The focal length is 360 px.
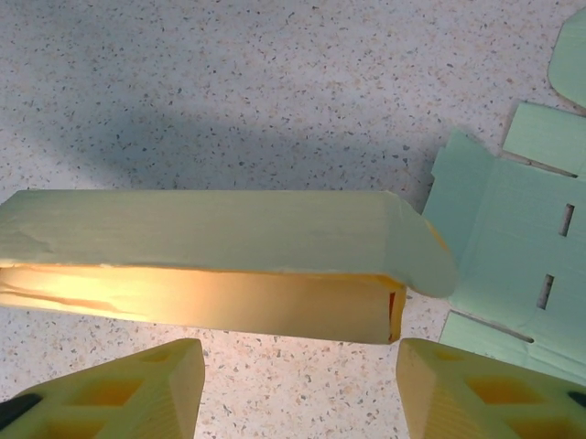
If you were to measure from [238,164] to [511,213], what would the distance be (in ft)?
0.57

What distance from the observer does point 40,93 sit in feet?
0.93

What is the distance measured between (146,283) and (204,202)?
3.3 cm

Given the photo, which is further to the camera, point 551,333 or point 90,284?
point 551,333

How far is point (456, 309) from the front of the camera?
20.6 cm

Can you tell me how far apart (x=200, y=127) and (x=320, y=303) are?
0.19 metres

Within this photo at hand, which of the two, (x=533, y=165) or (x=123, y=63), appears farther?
(x=123, y=63)

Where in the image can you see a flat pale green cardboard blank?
(513, 248)

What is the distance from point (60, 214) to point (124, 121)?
166mm

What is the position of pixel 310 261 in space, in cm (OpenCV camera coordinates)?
(0.5, 1.1, 10.0)

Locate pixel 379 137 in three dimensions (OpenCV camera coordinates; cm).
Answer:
(5.7, -5.7, 23.8)

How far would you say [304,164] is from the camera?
0.24m

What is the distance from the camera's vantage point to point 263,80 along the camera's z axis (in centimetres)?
26.1

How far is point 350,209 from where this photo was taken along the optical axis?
0.12 meters

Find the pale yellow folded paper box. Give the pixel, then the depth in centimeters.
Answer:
[211,248], 10.6 centimeters

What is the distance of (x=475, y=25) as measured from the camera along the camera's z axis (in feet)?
0.82

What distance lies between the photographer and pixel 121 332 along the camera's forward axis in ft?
0.74

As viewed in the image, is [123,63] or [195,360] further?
[123,63]

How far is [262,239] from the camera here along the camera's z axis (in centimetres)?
10.8
